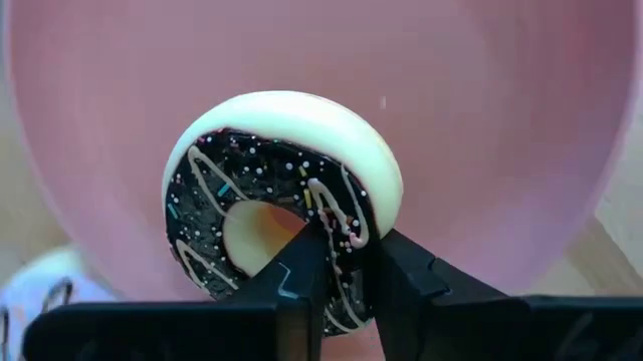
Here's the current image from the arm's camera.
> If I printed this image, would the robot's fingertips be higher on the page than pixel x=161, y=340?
yes
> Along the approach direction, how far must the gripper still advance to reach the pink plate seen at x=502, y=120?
3.6 centimetres
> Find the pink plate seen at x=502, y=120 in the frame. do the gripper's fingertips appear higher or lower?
lower
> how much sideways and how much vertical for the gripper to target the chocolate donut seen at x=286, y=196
left 2.0 centimetres / up 2.1 centimetres
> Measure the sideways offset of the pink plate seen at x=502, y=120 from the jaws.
right 6.3 centimetres
